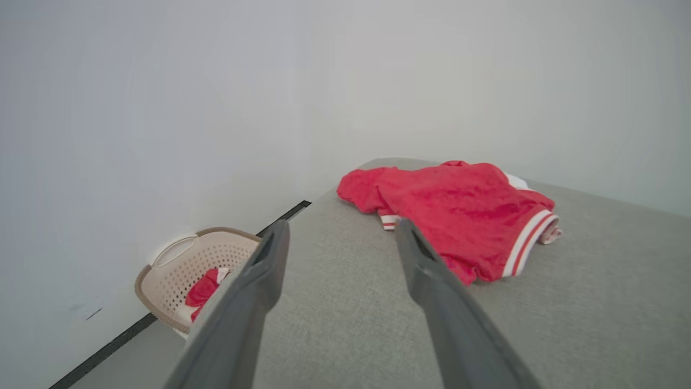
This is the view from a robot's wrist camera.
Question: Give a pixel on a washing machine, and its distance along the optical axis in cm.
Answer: Not in the image

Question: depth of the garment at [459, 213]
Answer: 28.8 cm

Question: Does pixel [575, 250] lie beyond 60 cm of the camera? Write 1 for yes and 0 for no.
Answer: 0

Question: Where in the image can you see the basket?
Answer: [188, 269]

